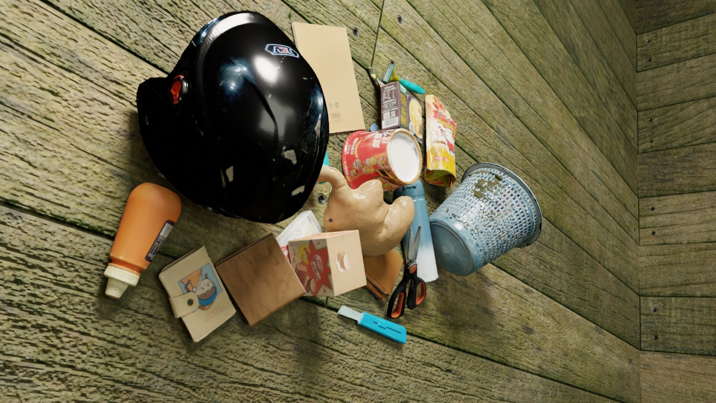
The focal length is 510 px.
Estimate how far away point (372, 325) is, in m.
0.994
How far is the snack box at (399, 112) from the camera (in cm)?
108.7
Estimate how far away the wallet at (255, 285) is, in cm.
78.7
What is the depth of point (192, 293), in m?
0.717
